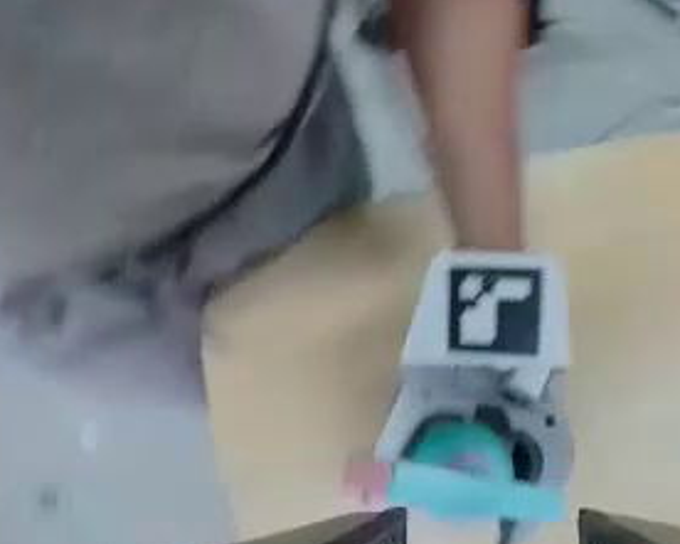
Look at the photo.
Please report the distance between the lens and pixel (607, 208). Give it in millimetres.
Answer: approx. 402mm
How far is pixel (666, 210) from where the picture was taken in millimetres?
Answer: approx. 371mm
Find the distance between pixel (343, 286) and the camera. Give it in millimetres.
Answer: approx. 470mm
